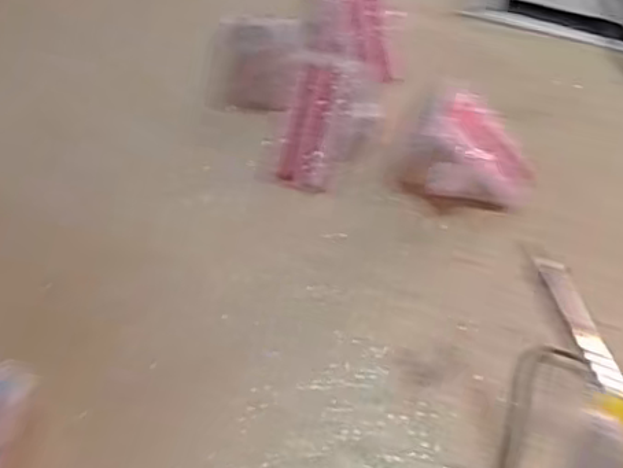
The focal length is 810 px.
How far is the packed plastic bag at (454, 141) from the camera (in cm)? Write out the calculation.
Opposite edges: (394, 171), (530, 171)
Real span ≈ 9.1 cm
Apparent span = 530 − 394 = 136 px
Depth = focal length × real span ÷ apparent span = 810 × 9.1 ÷ 136 = 54.2 cm
